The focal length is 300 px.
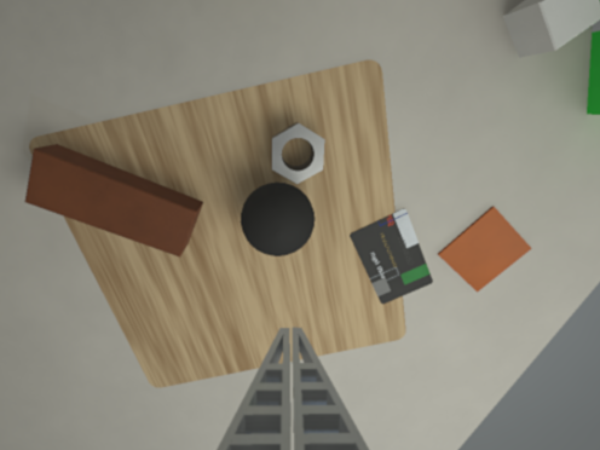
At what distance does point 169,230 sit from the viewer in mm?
230

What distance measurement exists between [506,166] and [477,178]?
0.082 feet

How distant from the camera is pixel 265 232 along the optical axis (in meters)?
0.21

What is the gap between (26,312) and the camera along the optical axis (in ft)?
0.91

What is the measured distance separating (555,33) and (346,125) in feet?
0.46

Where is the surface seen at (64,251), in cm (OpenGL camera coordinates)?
(-20.6, -2.3, -25.7)

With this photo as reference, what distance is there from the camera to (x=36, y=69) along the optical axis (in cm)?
20.5

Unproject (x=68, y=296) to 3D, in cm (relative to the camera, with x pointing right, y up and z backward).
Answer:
(-21.6, -6.7, -27.3)

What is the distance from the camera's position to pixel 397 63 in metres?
0.23

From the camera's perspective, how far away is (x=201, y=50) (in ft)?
0.69

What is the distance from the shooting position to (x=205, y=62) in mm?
213

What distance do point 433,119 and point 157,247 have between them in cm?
24.0

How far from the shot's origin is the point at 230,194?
25.0cm
